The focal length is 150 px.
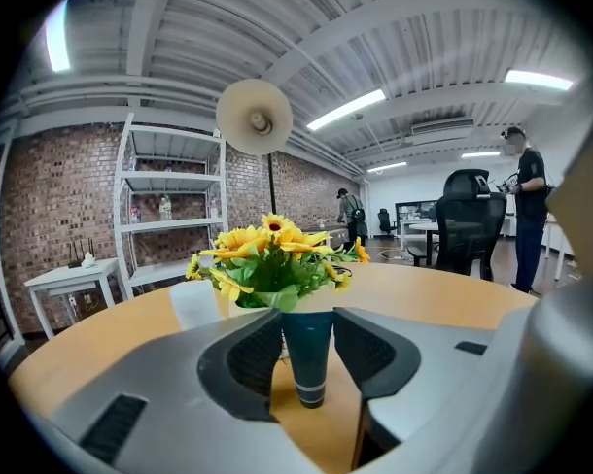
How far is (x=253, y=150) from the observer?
288 mm

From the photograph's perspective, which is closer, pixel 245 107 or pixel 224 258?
pixel 224 258

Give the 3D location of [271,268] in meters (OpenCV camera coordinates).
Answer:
(-0.026, 0.033, 0.149)

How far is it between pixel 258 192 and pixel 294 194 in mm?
853

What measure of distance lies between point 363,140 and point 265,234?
4.32 metres

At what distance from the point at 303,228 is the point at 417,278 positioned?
2.89 metres

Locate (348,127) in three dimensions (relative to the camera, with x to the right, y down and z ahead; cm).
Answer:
(103.1, -221.4, 243.5)

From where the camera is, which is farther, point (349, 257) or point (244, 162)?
point (244, 162)

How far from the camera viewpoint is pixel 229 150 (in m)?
1.99

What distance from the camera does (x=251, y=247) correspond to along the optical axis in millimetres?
139

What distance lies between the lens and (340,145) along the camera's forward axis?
11.499ft

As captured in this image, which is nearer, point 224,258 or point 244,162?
point 224,258

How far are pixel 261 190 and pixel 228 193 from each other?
0.57 meters

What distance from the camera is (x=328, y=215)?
3.86 m

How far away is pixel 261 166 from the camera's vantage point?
95.13 inches

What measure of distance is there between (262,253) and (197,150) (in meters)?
1.95

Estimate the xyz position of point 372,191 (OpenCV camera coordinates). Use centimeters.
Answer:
(273.0, -162.4, 474.6)

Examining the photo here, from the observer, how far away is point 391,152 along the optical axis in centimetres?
323.6

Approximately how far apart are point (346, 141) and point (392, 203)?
2.64 meters

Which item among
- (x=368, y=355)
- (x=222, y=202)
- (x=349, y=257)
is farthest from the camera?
(x=222, y=202)

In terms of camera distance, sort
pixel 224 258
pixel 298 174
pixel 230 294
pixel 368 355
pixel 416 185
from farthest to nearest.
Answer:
1. pixel 416 185
2. pixel 298 174
3. pixel 224 258
4. pixel 230 294
5. pixel 368 355

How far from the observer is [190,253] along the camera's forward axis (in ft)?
5.41

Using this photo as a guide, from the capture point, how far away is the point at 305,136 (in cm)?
249.9
